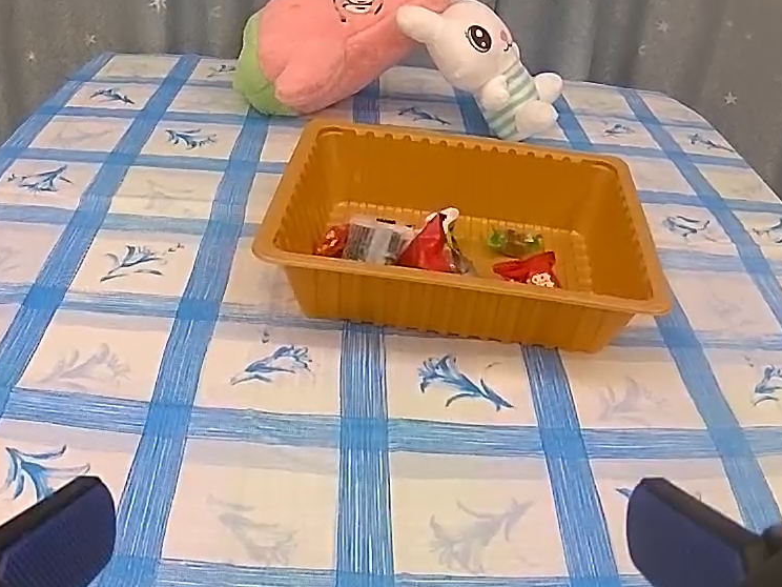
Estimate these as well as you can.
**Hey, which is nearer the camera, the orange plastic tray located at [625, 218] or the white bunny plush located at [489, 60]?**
orange plastic tray

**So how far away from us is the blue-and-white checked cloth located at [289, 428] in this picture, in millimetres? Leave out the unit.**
453

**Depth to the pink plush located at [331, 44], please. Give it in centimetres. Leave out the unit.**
75.7

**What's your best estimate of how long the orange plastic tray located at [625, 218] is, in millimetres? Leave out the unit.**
274

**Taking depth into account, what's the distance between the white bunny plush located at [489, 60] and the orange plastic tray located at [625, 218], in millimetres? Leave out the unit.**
263

